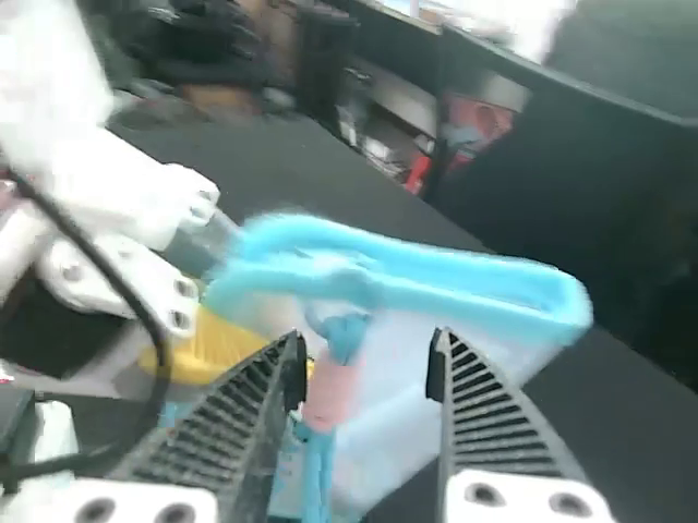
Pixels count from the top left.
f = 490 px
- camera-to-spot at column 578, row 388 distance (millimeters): 401
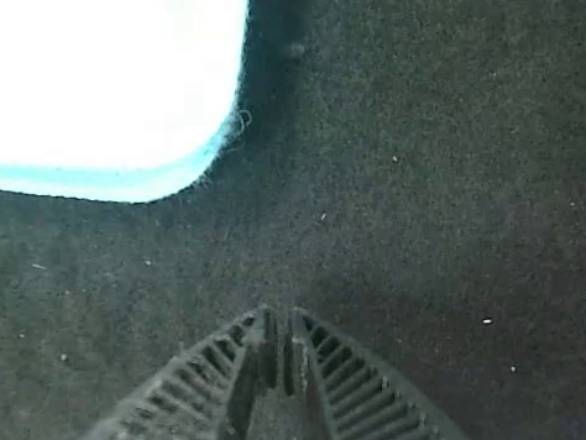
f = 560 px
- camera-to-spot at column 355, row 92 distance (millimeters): 150
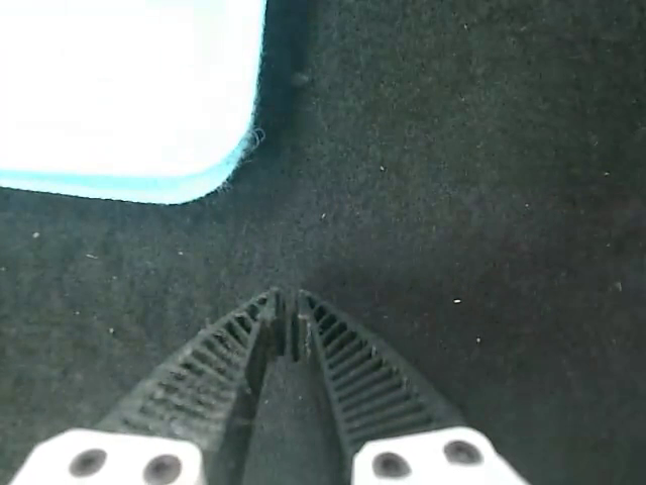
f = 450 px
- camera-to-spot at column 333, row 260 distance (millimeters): 133
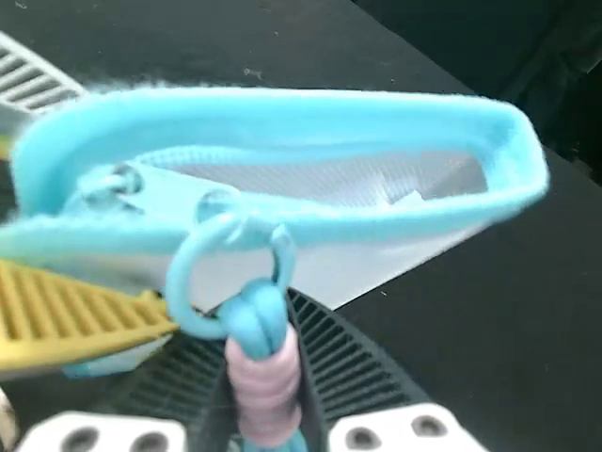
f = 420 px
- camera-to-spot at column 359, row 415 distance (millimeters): 83
